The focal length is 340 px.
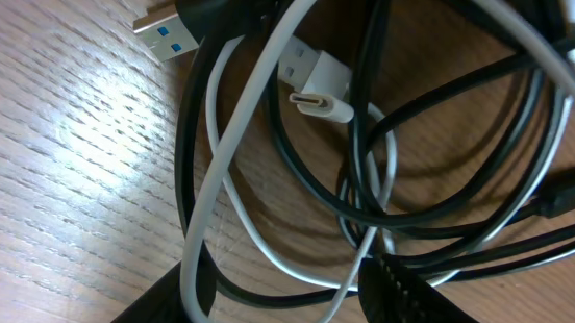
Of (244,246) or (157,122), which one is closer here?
(157,122)

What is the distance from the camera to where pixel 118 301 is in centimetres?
13.2

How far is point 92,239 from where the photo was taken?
117 mm

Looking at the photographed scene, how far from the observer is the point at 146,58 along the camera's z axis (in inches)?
3.70

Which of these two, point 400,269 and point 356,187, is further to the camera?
point 356,187

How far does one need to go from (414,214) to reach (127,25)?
0.361 feet

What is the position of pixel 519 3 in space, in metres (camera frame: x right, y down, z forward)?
(0.067, -0.045, 0.096)

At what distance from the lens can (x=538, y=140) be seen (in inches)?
5.23

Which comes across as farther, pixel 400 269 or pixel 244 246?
pixel 244 246

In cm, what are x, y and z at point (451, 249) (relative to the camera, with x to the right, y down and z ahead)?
(6.4, 3.5, 13.3)

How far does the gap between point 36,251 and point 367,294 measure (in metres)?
0.111

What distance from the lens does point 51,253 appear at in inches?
4.59

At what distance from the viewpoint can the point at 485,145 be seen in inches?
5.15

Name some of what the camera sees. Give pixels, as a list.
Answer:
- white cord (199,226)

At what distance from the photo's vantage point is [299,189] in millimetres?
123

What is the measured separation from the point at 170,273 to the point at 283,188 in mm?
53

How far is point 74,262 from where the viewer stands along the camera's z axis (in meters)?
0.120

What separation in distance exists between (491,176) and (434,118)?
3.1cm
